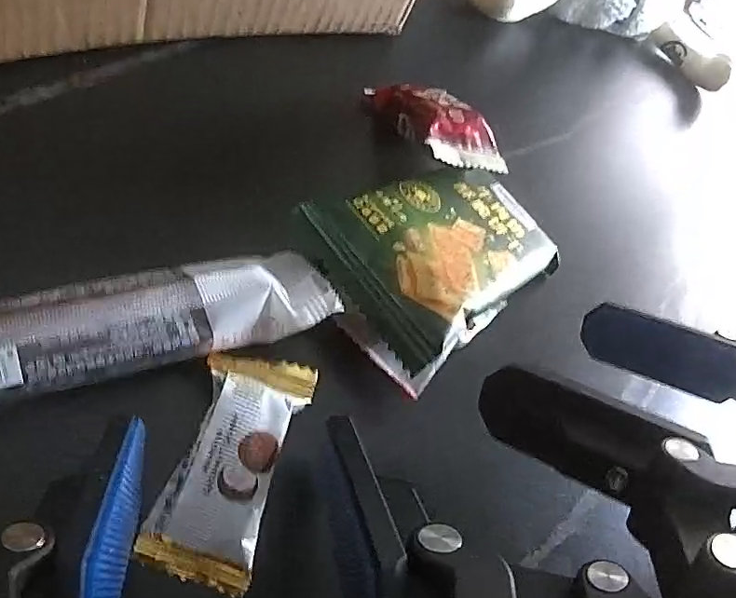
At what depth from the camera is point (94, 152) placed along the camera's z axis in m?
0.159

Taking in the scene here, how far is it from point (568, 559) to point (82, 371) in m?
0.141

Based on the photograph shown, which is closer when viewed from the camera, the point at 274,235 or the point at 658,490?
the point at 658,490

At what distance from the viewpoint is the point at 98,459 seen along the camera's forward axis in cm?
9.4

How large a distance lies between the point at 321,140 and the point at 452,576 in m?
0.159

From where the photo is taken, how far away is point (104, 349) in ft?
0.374

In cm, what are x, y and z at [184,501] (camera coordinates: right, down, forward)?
(-3.7, 4.3, 11.1)

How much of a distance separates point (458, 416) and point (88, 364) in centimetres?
9.9

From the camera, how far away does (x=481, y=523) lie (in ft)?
0.471

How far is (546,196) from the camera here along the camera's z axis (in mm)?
234

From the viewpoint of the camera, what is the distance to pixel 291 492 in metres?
0.128

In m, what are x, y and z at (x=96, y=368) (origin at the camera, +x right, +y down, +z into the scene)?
(-0.058, 0.016, 0.113)

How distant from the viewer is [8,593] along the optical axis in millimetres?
57

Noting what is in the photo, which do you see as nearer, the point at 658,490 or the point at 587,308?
the point at 658,490

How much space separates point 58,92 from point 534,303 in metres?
0.181

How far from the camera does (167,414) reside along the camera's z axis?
0.415 feet

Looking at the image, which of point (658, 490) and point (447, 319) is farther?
point (447, 319)
